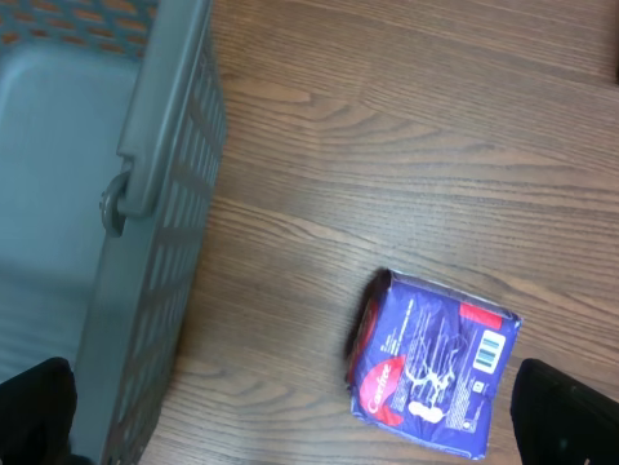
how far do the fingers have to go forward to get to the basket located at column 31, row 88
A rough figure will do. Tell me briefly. Something like 14 in.
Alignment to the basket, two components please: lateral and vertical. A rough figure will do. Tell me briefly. Adjust 10 in to the left and 1 in up.
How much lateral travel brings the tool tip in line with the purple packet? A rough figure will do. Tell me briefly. About 5 in to the right, I think.
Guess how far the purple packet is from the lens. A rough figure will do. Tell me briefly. 14 in from the camera.
